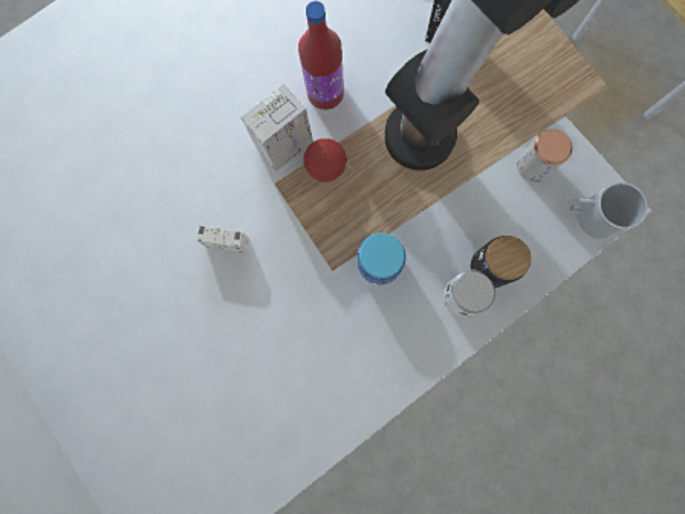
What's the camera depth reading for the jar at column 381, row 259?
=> 101.2 cm from the camera.
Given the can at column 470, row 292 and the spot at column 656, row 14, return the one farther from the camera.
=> It's the spot at column 656, row 14.
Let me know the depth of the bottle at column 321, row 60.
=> About 96.5 cm from the camera.
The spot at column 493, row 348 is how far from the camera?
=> Estimated at 195.0 cm.
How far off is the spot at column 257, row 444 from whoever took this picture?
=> Close to 107.3 cm.
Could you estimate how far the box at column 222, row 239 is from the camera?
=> About 106.1 cm from the camera.
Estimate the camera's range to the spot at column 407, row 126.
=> About 102.8 cm.
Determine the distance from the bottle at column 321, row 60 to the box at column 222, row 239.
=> Roughly 36.4 cm in a straight line.
